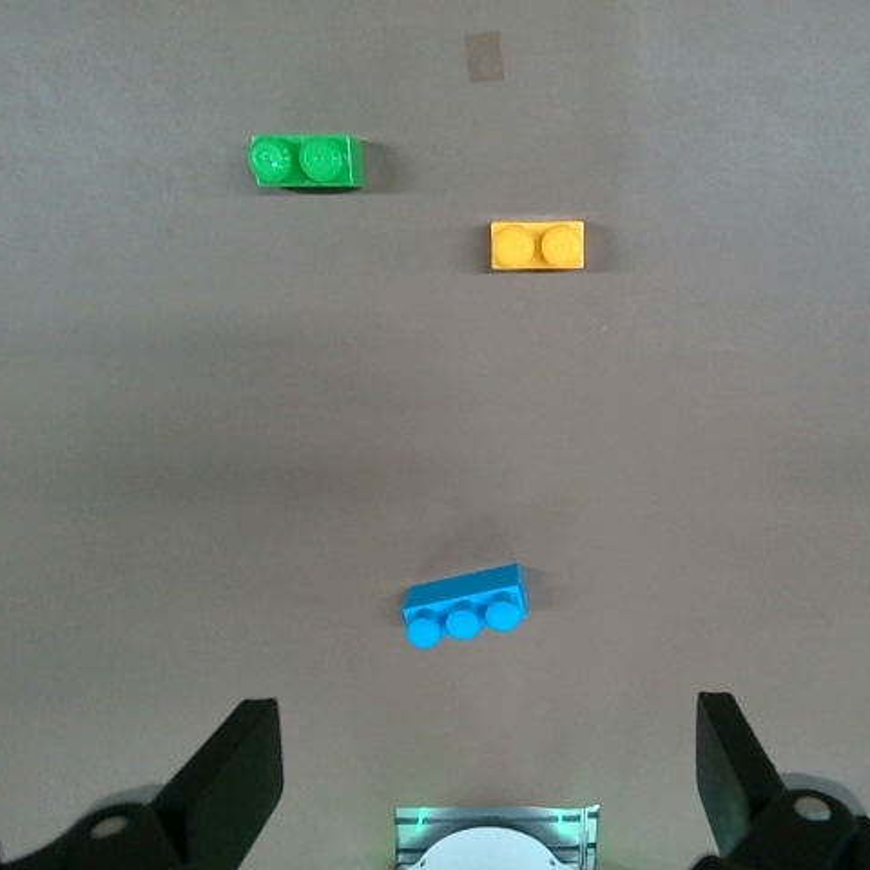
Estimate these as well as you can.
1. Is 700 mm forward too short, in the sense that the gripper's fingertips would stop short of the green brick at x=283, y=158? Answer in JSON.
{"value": false}
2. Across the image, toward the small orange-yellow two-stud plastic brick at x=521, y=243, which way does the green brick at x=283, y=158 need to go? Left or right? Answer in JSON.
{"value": "right"}
